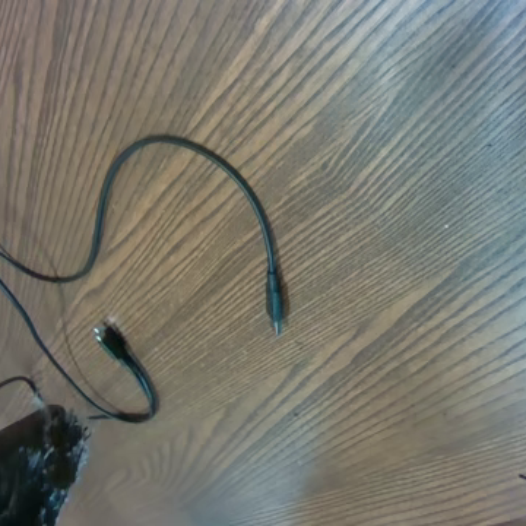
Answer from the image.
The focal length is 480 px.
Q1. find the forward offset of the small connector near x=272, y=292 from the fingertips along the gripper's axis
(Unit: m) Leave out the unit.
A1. 0.214

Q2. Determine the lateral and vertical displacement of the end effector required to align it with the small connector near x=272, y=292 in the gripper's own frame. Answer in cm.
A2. left by 3.3 / down by 8.3

